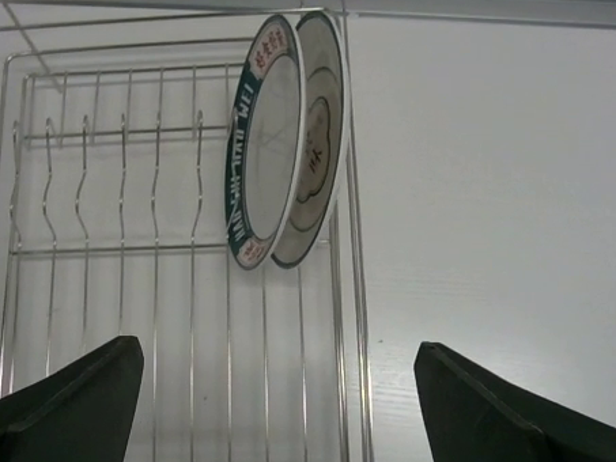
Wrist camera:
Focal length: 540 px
gripper advance to level with the teal-rimmed plate @ (254,148) (centimeters): 28.6
gripper advance to level with the rack @ (152,353) (centimeters): 16.7
side offset the rack @ (152,353) (centimeters): 10.7 to the left
the teal-rimmed plate @ (254,148) left or right of hand: left
